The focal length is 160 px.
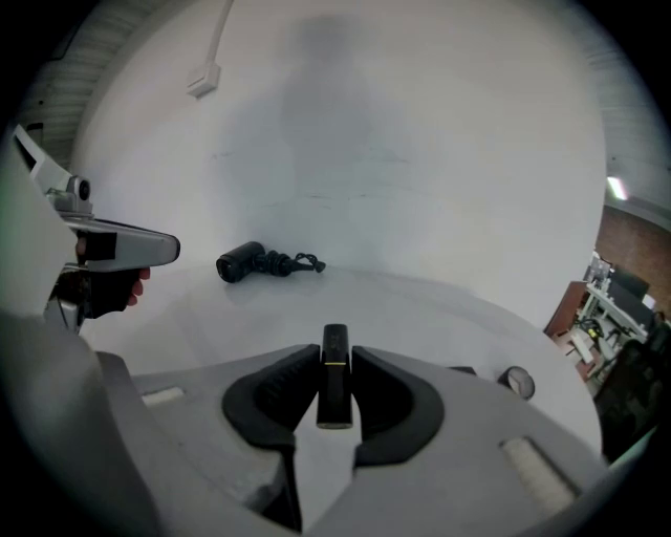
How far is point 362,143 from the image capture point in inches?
11.45

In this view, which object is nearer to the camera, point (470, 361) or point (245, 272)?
point (470, 361)

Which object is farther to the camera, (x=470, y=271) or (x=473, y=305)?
(x=470, y=271)

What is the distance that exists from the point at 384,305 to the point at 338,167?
0.31m

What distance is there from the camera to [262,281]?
0.35m

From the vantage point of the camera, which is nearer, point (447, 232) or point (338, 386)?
point (338, 386)

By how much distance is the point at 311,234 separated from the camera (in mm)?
388

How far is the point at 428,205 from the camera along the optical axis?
1.090ft

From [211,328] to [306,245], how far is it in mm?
279

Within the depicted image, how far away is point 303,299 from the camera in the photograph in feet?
0.96

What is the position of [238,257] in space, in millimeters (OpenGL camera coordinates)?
(-226, 26, -329)

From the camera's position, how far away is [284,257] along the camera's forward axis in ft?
1.16

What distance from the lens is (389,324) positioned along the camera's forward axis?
231mm

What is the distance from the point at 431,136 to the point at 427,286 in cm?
34.5

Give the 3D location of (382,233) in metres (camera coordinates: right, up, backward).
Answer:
(0.110, 0.087, -0.372)

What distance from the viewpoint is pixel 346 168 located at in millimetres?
318

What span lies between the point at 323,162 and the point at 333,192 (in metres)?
0.07
